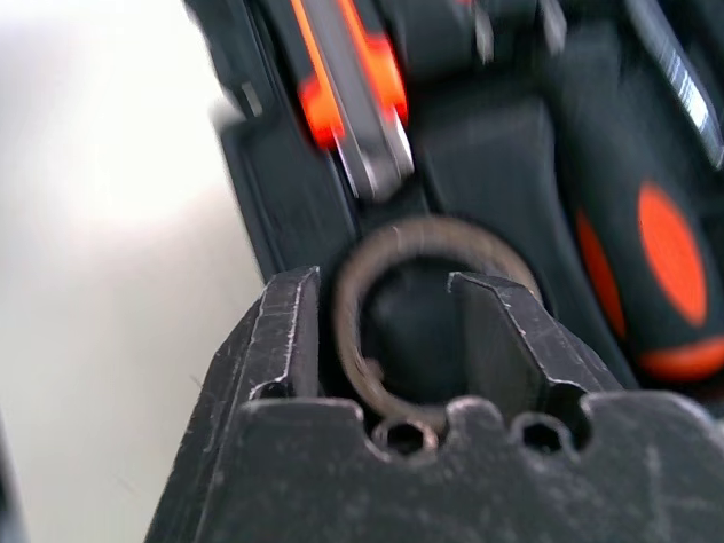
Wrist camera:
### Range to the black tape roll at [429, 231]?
4.5 inches

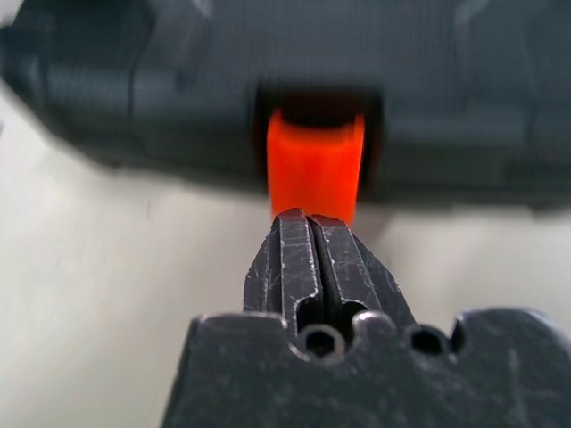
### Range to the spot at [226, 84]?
4.0 inches

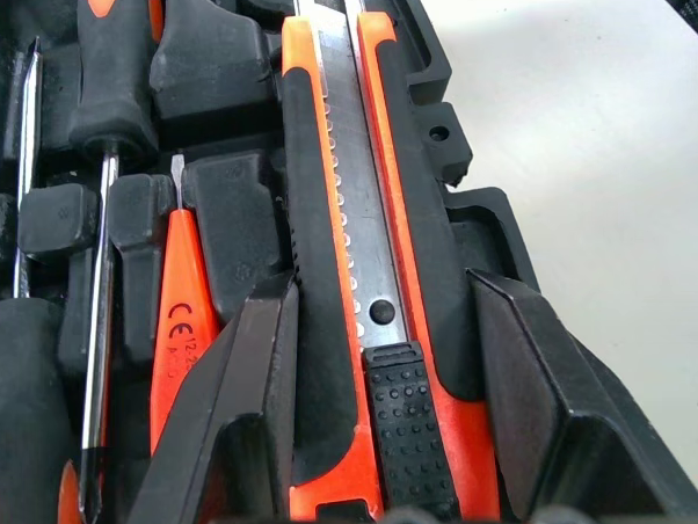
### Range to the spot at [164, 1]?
6.1 inches

